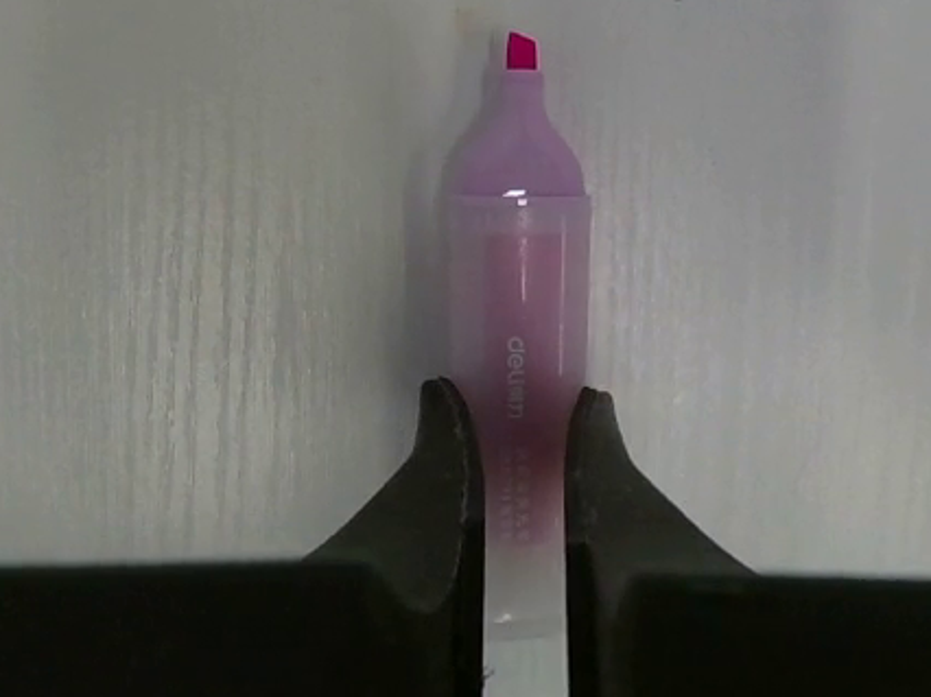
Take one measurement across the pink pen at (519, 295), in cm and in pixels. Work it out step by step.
Physical span ≈ 10.7 cm
Edge pixels: (519, 33), (519, 636)
Apparent span = 636 - 33 = 603 px
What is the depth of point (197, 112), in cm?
13.9
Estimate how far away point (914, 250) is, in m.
0.164
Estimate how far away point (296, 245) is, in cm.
14.4
